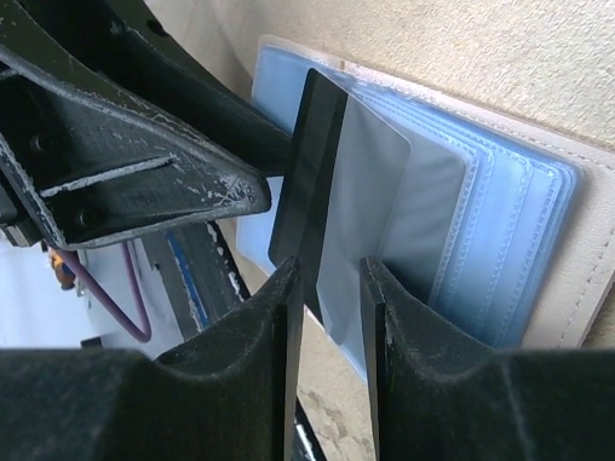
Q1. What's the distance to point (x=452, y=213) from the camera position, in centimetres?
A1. About 12.1 cm

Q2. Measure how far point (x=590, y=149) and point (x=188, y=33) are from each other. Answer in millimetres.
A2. About 244 mm

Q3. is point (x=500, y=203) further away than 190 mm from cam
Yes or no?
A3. No

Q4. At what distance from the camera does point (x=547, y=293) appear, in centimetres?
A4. About 10.6 cm

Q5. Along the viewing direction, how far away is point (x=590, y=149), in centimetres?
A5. About 9.4 cm

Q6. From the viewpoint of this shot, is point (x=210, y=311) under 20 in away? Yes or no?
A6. Yes

